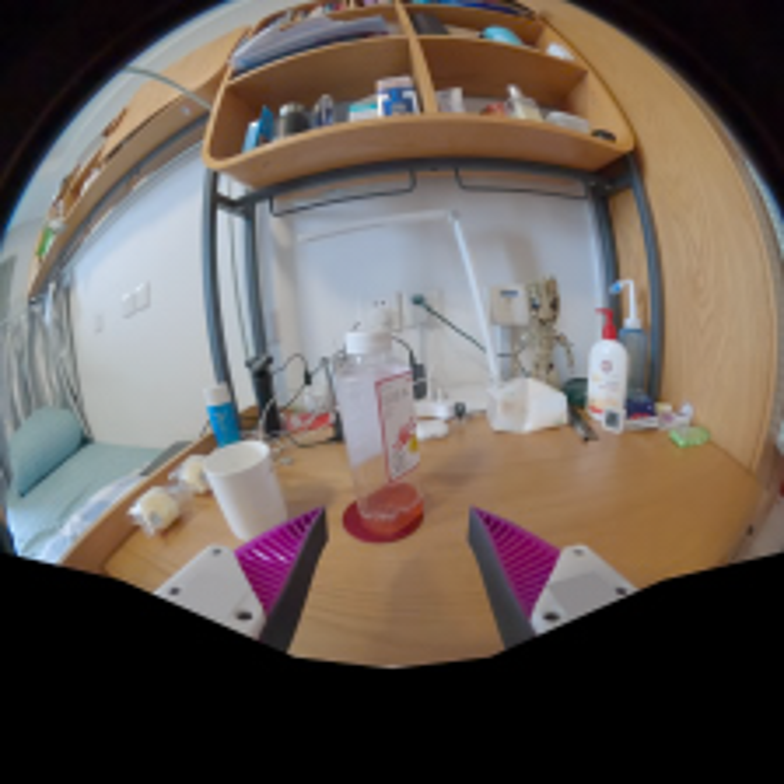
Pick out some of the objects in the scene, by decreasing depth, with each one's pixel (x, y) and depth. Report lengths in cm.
Groot figurine: [540, 334]; 51.8 cm
white tissue box: [516, 404]; 46.4 cm
clear plastic bottle: [635, 341]; 45.1 cm
blue bottle: [225, 425]; 44.7 cm
white pump bottle: [607, 365]; 42.1 cm
red round coaster: [351, 519]; 30.8 cm
white cup: [243, 481]; 25.1 cm
clear plastic bottle: [372, 386]; 24.2 cm

